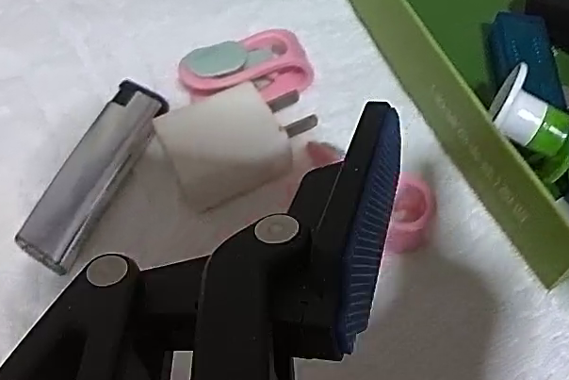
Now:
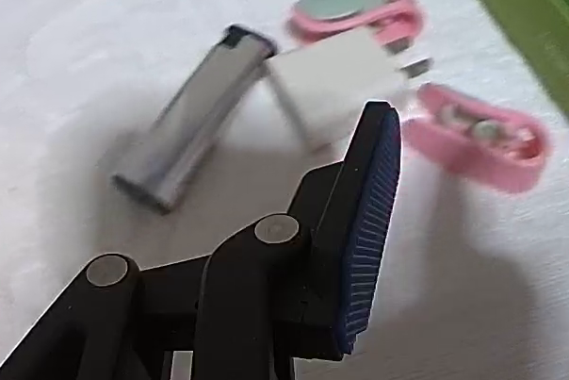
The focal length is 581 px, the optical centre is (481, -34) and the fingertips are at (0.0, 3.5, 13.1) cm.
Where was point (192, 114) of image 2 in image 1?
[86, 174]
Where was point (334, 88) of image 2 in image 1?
[221, 148]
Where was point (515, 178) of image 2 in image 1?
[403, 239]
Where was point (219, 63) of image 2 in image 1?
[110, 121]
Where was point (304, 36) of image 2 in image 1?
[193, 92]
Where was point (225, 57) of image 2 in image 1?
[117, 114]
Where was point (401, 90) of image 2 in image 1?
[286, 148]
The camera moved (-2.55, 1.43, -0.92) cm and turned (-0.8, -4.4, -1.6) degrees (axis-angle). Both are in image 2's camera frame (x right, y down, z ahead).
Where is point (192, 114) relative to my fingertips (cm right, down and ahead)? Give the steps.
Same point in image 1: (86, 174)
Lens distortion: too large to triangulate
Depth ≈ 17.0 cm
Right of the camera ≈ -9.5 cm
Down from the camera ≈ 4.9 cm
Offset = (right, down, depth) - fingertips = (-9.5, 4.9, 17.0) - (0.0, 3.5, 13.1) = (-9.5, 1.4, 3.9) cm
Is that point where the fingertips would close? no
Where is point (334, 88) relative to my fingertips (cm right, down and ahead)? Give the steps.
Same point in image 1: (221, 148)
Lens distortion: too large to triangulate
Depth ≈ 17.9 cm
Right of the camera ≈ -4.7 cm
Down from the camera ≈ 3.9 cm
Offset = (right, down, depth) - fingertips = (-4.7, 3.9, 17.9) - (0.0, 3.5, 13.1) = (-4.7, 0.4, 4.8) cm
Is that point where the fingertips would close? no
